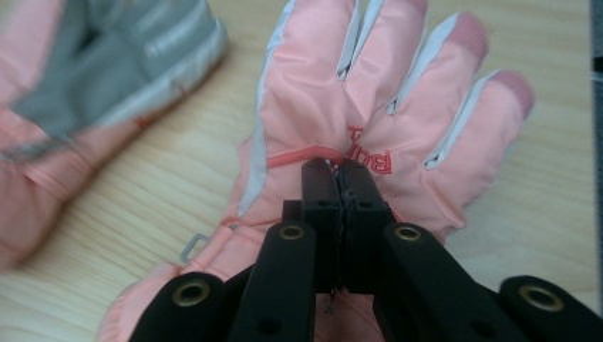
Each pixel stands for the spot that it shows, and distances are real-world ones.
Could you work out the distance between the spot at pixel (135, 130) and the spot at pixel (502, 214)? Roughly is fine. 0.21 m.
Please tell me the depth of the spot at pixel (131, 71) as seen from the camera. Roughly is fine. 0.18 m.
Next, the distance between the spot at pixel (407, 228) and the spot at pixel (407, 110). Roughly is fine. 0.07 m.
